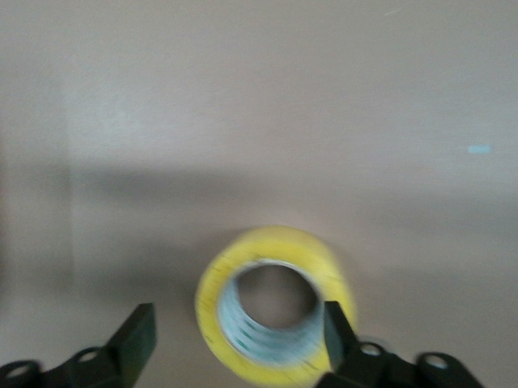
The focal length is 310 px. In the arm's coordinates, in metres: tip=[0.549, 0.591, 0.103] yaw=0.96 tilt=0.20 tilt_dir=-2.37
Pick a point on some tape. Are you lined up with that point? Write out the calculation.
Tape: at (267, 356)
Spot straight below the gripper: (269, 257)
Gap right in the image ≈ 0.004 m
Gap up in the image ≈ -0.063 m
Image right, in the arm's axes = (cos(yaw), sin(yaw)) = (cos(0.96), sin(0.96)) = (0.574, 0.819)
Image up, in the arm's axes = (-sin(yaw), cos(yaw)) = (-0.819, 0.574)
Move = gap right × image right + gap up × image up = 0.004 × (0.574, 0.819) + (-0.063) × (-0.819, 0.574) = (0.054, -0.033) m
New position = tip + move = (0.549, 0.591) + (0.054, -0.033) = (0.603, 0.558) m
Distance to move = √(0.054² + (-0.033)²) = 0.063 m
Lined up (within 0.02 m)? 0.063 ≥ 0.02, so no
